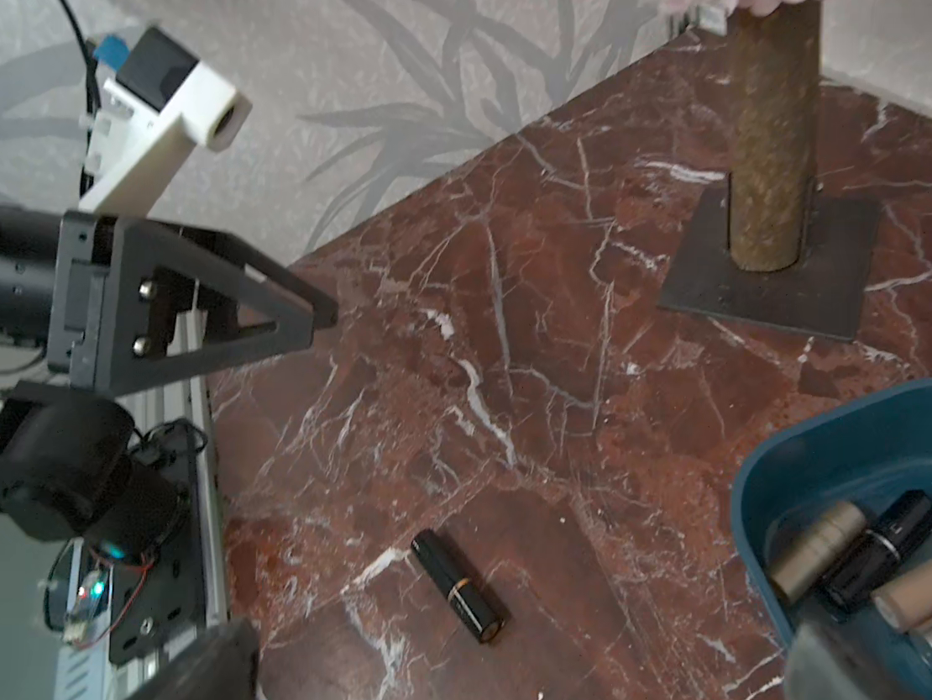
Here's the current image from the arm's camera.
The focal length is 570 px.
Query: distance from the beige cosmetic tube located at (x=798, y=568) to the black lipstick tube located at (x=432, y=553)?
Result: approx 0.221 m
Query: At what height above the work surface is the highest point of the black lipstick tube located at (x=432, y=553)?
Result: It reaches 0.019 m.
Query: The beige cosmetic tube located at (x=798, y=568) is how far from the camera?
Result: Close to 0.308 m.
